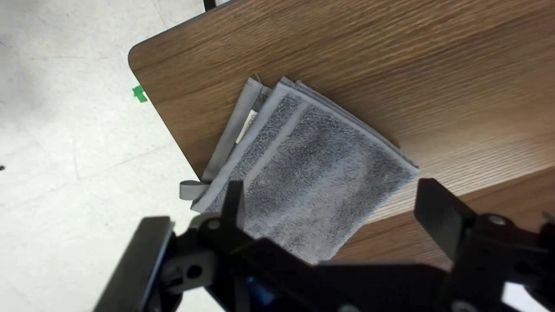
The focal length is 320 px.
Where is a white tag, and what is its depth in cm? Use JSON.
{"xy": [253, 113], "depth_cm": 31.5}
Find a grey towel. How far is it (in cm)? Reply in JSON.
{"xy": [321, 169], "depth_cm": 32.6}
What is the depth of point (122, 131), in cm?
105.5
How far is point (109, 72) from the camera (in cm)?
96.4
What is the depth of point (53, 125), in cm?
104.7
